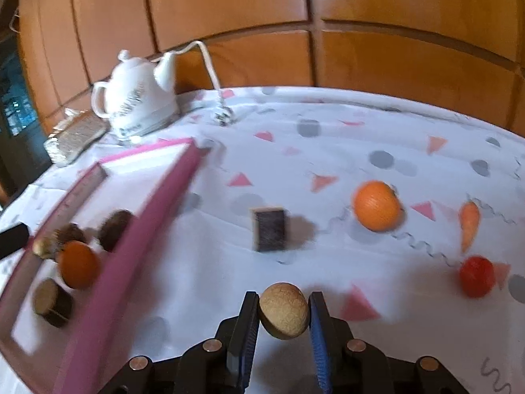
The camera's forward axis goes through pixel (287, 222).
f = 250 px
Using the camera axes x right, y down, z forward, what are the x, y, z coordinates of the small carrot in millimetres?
165, -17, 172
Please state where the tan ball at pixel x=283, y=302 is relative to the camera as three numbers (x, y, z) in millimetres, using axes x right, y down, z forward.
0, 31, 106
